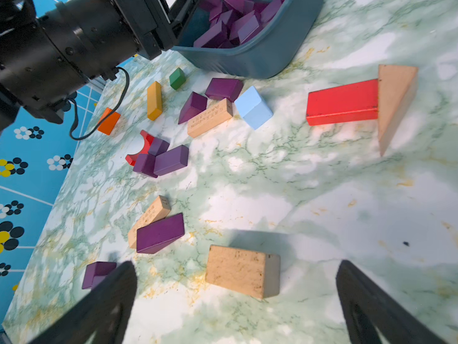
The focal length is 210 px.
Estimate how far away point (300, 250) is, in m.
0.17
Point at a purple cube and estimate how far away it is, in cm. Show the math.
Position in the image: (162, 232)
Opposite edges: (136, 244), (184, 226)
Size in the image = sqrt((184 - 136)^2 + (244 - 226)^2) = 51 px
True size ≈ 6.4 cm
Depth = focal length * true size / size in the image = 210 * 6.4 / 51 = 26.4 cm
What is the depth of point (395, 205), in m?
0.15
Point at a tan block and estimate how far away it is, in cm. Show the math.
Position in the image: (244, 271)
Opposite edges: (206, 267), (279, 278)
Size in the image = sqrt((279 - 206)^2 + (278 - 267)^2) = 74 px
True size ≈ 6.2 cm
Depth = focal length * true size / size in the image = 210 * 6.2 / 74 = 17.6 cm
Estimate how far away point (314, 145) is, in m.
0.20
